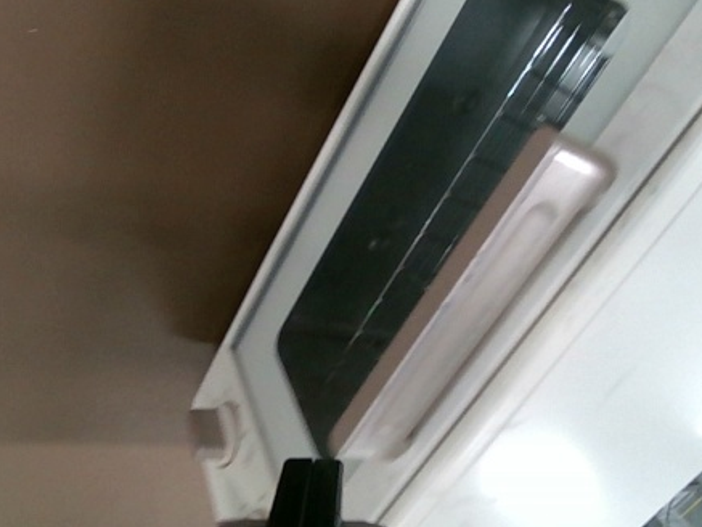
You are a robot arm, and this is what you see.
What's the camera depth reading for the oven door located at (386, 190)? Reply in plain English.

0.288 metres.

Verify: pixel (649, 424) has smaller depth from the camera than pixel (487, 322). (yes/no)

no

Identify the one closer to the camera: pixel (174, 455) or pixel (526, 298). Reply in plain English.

Pixel (526, 298) sits closer.

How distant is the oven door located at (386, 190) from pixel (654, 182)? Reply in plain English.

That's roughly 0.134 metres.

